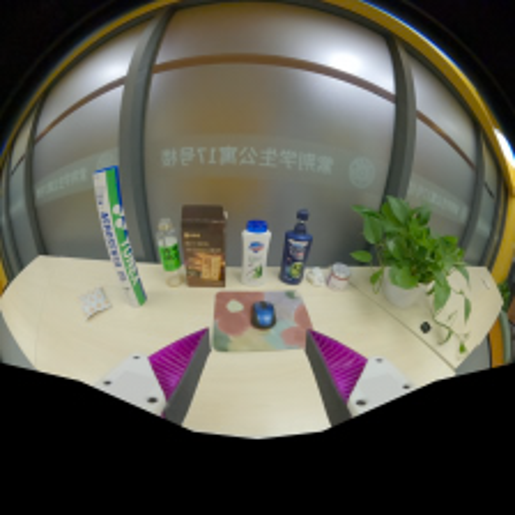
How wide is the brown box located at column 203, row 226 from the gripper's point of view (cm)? 11 cm
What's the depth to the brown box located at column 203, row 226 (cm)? 49 cm
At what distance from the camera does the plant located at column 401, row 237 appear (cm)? 48 cm
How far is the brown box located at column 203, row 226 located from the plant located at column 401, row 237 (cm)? 56 cm
